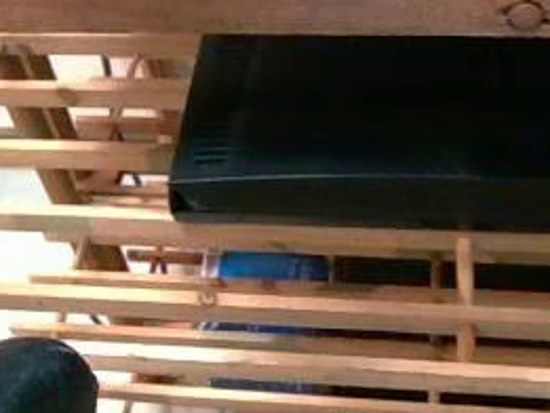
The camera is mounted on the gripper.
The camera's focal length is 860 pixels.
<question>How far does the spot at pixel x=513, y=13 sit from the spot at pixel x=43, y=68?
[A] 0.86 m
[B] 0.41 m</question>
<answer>[B] 0.41 m</answer>
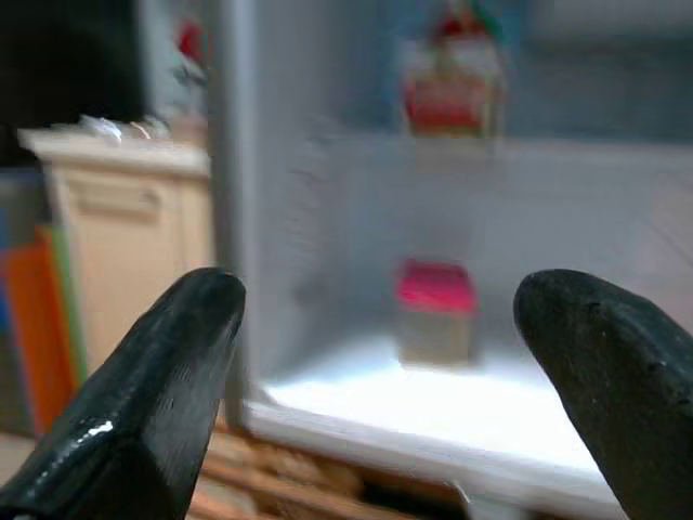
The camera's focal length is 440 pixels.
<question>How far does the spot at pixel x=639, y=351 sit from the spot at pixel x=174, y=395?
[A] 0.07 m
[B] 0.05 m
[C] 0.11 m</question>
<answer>[A] 0.07 m</answer>
